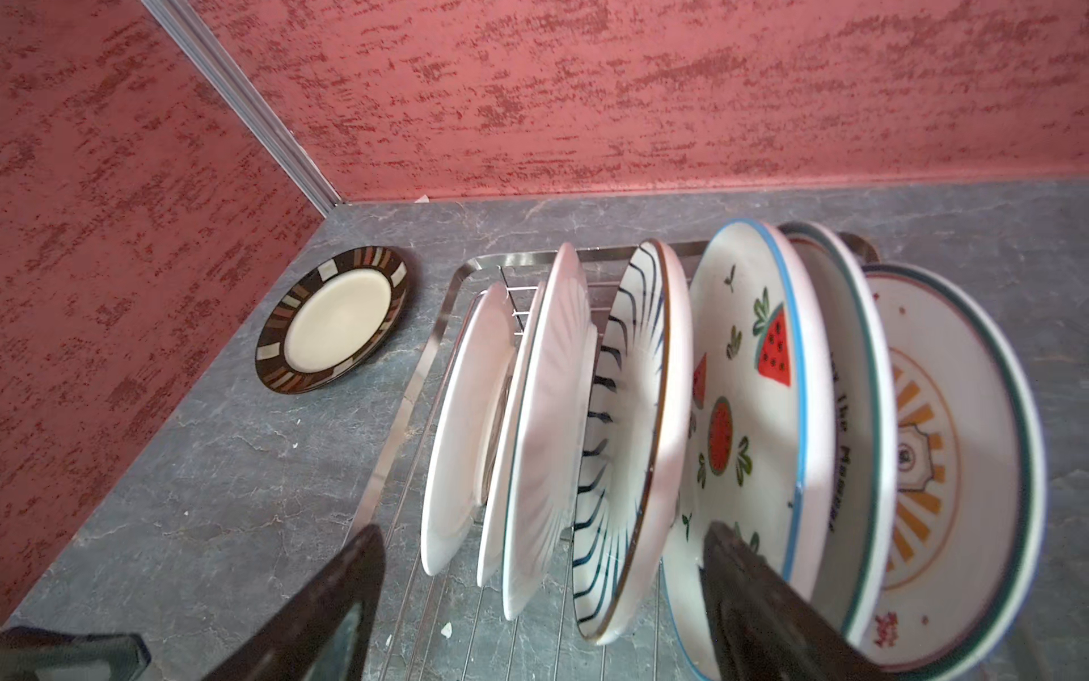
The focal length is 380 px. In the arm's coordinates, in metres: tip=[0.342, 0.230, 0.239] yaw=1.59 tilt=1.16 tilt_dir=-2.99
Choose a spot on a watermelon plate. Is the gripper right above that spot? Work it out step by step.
Watermelon plate: at (741, 401)
Spot straight below the gripper: (637, 617)
Offset right in the image ≈ 0.078 m
Offset up in the image ≈ 0.072 m
Image right, in the arm's axes = (cos(yaw), sin(yaw)) = (cos(1.59), sin(1.59)) = (-0.019, 1.000)
Image up, in the arm's axes = (-sin(yaw), cos(yaw)) = (-1.000, -0.019)
Move = offset right × image right + offset up × image up = 0.078 × (-0.019, 1.000) + 0.072 × (-1.000, -0.019) = (-0.073, 0.077) m
Goal = tip + move = (0.342, 0.230) + (-0.073, 0.077) = (0.269, 0.307) m
Length of the move = √((-0.073)² + 0.077²) = 0.106 m
Lined up (within 0.02 m)? 0.106 ≥ 0.02, so no
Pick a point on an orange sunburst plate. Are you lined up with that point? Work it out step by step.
Orange sunburst plate: at (954, 461)
Spot straight below the gripper: (637, 617)
Offset right in the image ≈ 0.143 m
Offset up in the image ≈ 0.034 m
Image right, in the arm's axes = (cos(yaw), sin(yaw)) = (cos(1.59), sin(1.59)) = (-0.019, 1.000)
Image up, in the arm's axes = (-sin(yaw), cos(yaw)) = (-1.000, -0.019)
Move = offset right × image right + offset up × image up = 0.143 × (-0.019, 1.000) + 0.034 × (-1.000, -0.019) = (-0.037, 0.142) m
Goal = tip + move = (0.342, 0.230) + (-0.037, 0.142) = (0.305, 0.372) m
Length of the move = √((-0.037)² + 0.142²) = 0.147 m
Lined up (within 0.02 m)? 0.147 ≥ 0.02, so no
